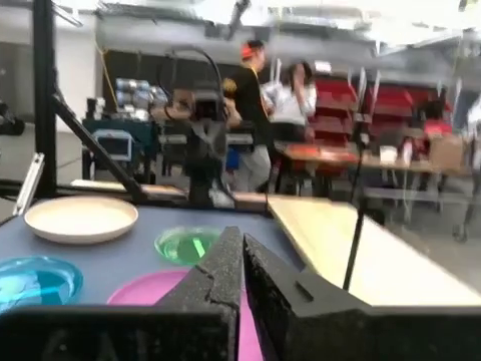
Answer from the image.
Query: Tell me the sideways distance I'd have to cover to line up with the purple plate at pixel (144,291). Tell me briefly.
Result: From here, 0.086 m to the left.
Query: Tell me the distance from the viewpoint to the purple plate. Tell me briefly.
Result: 0.406 m or so.
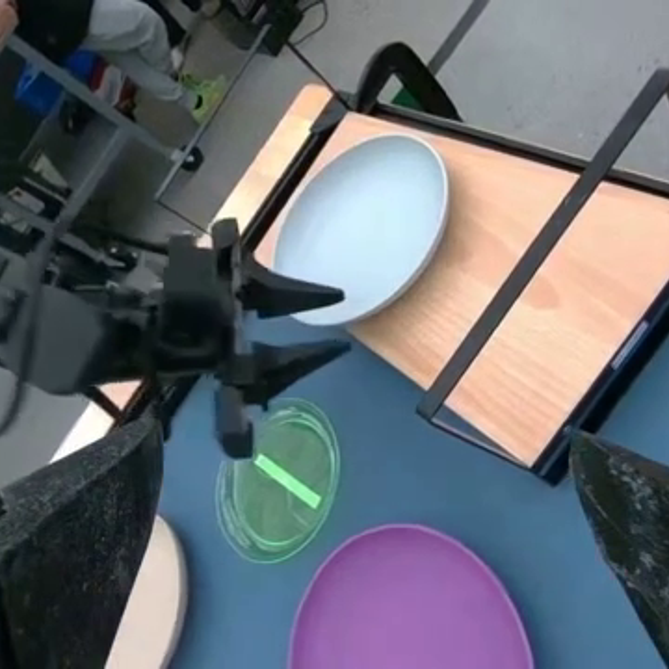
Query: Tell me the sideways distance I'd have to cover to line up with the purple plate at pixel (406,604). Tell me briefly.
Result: From here, 0.067 m to the right.
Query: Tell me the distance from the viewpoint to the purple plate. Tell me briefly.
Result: 0.441 m or so.
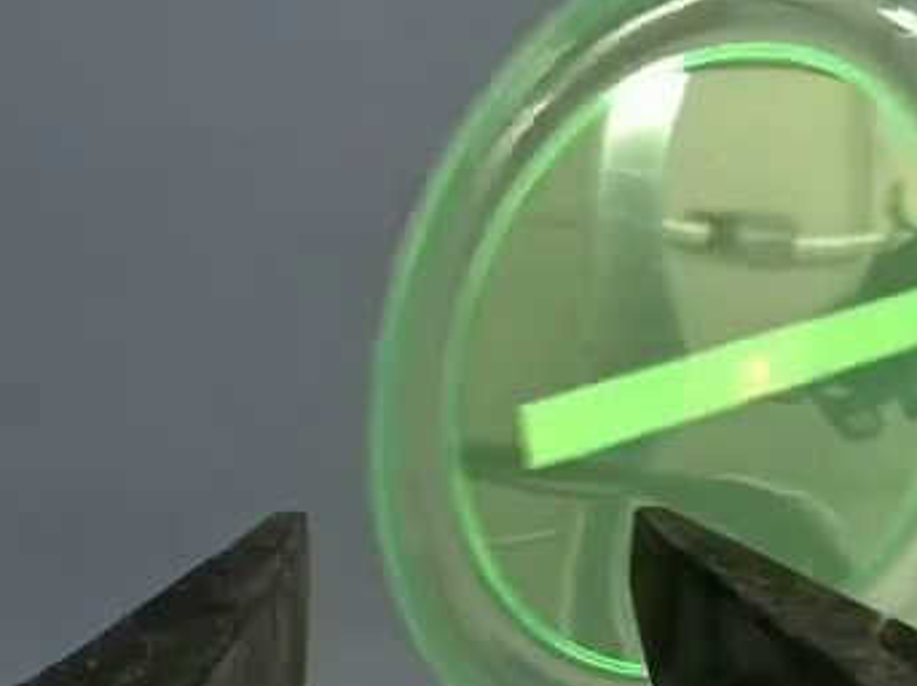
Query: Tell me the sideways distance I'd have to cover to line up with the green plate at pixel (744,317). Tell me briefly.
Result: From here, 0.056 m to the right.
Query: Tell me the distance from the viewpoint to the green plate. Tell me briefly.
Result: 0.163 m or so.
